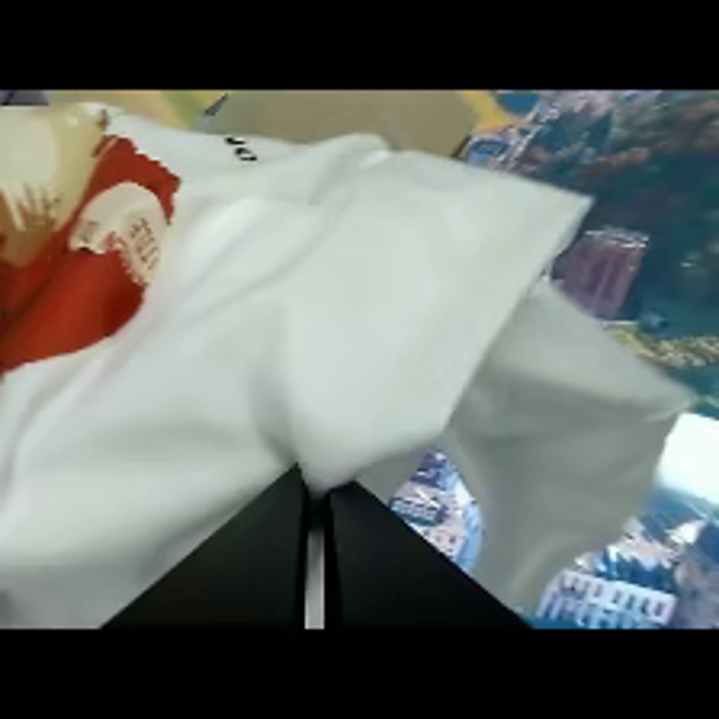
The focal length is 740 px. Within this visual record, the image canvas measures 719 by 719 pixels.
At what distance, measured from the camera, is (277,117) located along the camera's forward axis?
2.478ft
